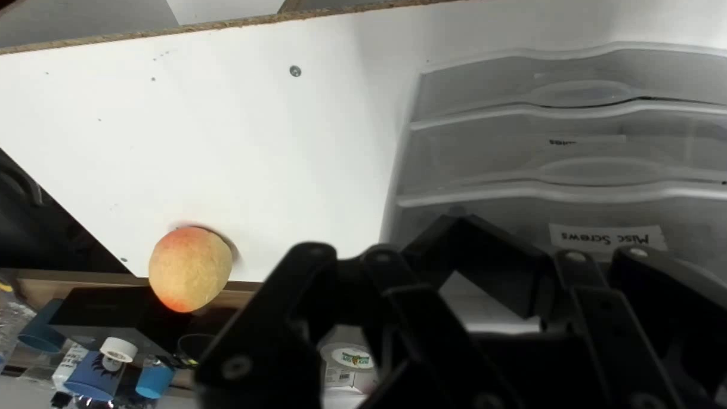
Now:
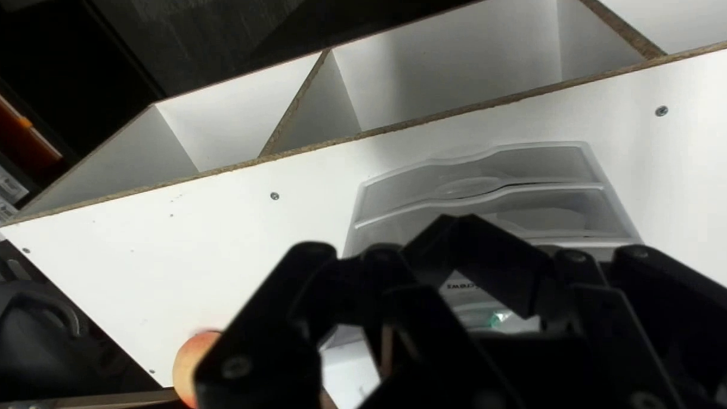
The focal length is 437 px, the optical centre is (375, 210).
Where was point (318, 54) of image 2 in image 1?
out of view
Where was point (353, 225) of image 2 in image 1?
[408, 126]
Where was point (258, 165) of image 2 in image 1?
[278, 24]
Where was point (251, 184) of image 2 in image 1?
[266, 50]
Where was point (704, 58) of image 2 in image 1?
out of view
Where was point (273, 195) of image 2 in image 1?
[293, 70]
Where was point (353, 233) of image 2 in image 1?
[408, 138]
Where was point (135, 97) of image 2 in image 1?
out of view
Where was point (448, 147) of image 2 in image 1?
[548, 33]
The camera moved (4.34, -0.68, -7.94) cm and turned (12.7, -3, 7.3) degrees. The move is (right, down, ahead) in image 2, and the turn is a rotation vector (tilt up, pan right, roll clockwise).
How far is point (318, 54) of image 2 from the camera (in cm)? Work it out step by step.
Same point in image 1: out of view, so can't triangulate
Depth ≈ 60.0 cm
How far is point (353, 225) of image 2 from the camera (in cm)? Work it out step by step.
Same point in image 1: (408, 126)
Lens distortion: small
Corrected for the turn = (408, 126) rotated by (-12.7, 3, -7.3) degrees = (426, 219)
Disparity in x = 426 - 353 = 73 px
Pixels from centre = 426 - 375 = 51 px
Depth = (focal length * move right - pixels from centre * move ahead) / disparity = (437 * 4.34 - 51 * (-7.94)) / 73 = (1896.58 - (-404.94)) / 73 = 2301.52 / 73 = 31.5 cm
